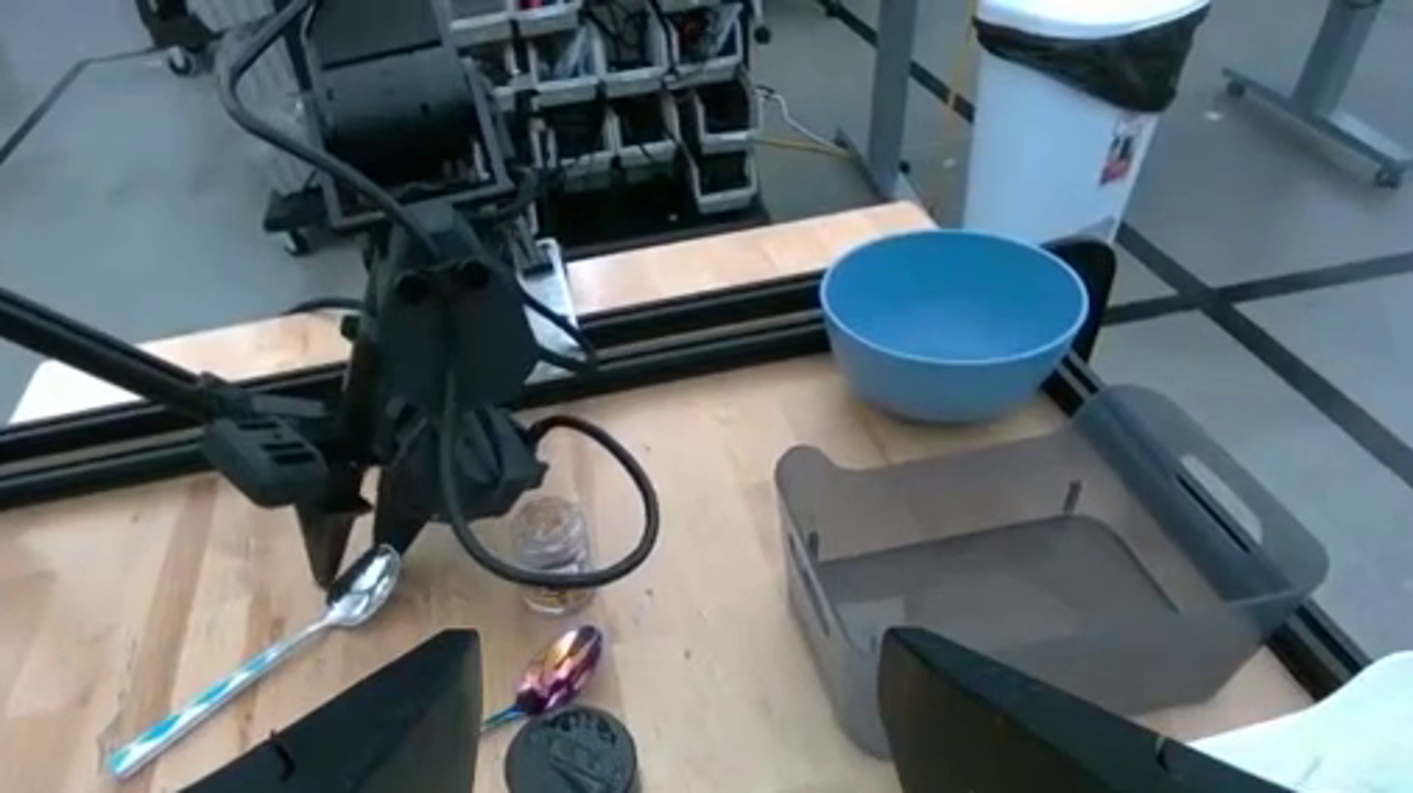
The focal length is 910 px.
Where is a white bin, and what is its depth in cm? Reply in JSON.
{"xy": [1062, 143], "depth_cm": 183.8}
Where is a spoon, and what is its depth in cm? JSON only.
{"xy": [358, 590], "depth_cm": 49.4}
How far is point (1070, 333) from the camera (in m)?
0.48
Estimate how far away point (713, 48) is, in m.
1.99
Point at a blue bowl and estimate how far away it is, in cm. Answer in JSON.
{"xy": [956, 305], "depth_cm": 57.6}
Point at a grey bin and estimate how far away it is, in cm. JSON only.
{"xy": [1084, 545], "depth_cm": 47.0}
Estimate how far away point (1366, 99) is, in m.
2.49
